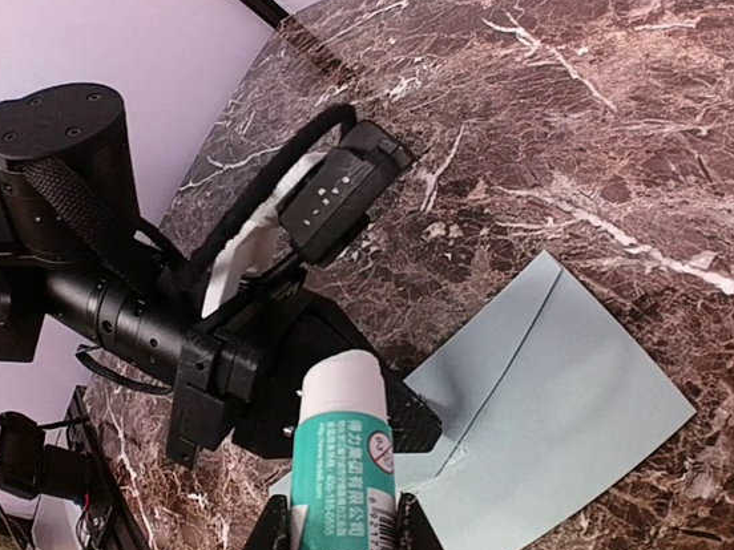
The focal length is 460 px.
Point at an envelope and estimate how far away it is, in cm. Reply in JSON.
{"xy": [552, 404], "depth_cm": 18.2}
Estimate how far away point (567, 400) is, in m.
0.18
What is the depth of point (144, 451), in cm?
40.7
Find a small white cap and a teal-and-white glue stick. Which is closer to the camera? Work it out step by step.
Small white cap: at (345, 384), depth ~ 10.4 cm
Teal-and-white glue stick: at (342, 484), depth ~ 8.3 cm
Comparison: 8.3 < 10.4
Closer to the camera: teal-and-white glue stick
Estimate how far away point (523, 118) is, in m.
0.26
